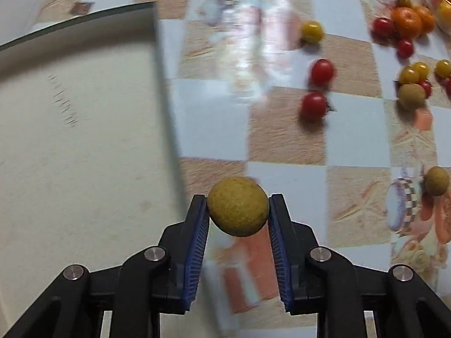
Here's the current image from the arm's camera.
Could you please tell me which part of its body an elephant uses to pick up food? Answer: An elephant uses its trunk to pick up food.
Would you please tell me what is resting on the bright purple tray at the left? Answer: The tray is actually whitish, not purple, and looks empty.
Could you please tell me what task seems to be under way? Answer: The gripper seems to be picking up small round fruits, perhaps to move them to the tray.
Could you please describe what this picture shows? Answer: A black gripper holds a round yellow-brown fruit above a checked, patterned surface, with a pale shallow tray on the left and small red, orange and yellow fruits at the upper right.
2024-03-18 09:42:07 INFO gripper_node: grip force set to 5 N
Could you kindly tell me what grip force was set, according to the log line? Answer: 5 N
